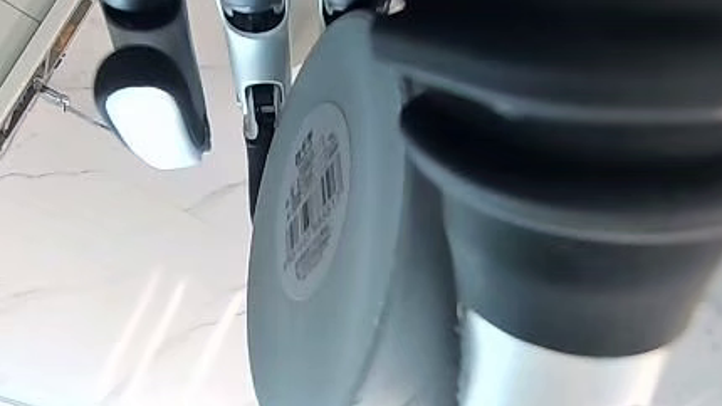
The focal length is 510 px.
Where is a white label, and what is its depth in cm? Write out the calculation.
Position in the image: (314, 185)
Edge pixels: (301, 297), (325, 104)
Size in the image = √((325 − 301)² + (297 − 104)²) = 194 px
Real size ≈ 3.6 cm
Distance from the camera = focal length × real size / size in the image = 510 × 3.6 / 194 = 9.5 cm
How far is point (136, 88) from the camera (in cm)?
10.7
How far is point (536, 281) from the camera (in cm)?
6.3
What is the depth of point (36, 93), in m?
1.40
